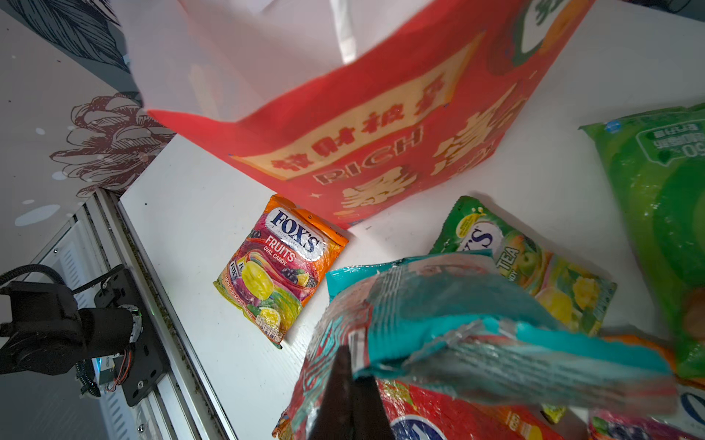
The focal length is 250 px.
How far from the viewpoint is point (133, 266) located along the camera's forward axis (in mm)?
427

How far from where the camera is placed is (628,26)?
0.991ft

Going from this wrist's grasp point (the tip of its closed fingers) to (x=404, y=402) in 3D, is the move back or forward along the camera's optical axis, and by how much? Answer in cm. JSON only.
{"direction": "forward", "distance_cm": 12.2}

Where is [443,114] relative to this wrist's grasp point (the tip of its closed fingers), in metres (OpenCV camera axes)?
(0.052, -0.104, 0.044)

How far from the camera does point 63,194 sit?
0.491 metres

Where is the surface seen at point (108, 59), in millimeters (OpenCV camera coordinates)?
(-424, -256, 429)

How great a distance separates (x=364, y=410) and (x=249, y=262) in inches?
11.49

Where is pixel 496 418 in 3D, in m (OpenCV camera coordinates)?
(0.119, 0.157, 0.204)

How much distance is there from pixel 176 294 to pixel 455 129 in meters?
0.445

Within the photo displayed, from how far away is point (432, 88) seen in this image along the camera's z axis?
110 mm

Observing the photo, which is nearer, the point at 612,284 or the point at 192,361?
the point at 612,284

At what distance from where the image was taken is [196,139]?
0.369 feet

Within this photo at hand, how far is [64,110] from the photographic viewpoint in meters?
0.427

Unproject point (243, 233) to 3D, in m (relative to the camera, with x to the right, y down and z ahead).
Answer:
(-0.167, 0.025, 0.383)

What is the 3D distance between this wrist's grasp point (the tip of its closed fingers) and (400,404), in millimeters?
167

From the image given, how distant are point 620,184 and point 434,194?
6.80 inches

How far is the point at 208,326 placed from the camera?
0.356 metres

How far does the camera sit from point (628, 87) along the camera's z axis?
284 mm

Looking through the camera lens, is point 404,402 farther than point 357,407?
Yes

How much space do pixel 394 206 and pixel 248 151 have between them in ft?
0.772

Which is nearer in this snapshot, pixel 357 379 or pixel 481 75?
pixel 357 379

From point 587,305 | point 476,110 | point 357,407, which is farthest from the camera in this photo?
point 587,305

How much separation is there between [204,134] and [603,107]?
405 millimetres

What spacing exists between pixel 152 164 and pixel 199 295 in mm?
294

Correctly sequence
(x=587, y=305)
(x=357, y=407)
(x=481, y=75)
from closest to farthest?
(x=357, y=407) < (x=481, y=75) < (x=587, y=305)

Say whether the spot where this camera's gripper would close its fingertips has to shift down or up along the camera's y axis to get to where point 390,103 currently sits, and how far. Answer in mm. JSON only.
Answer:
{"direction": "up", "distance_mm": 96}

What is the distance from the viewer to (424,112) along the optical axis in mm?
126
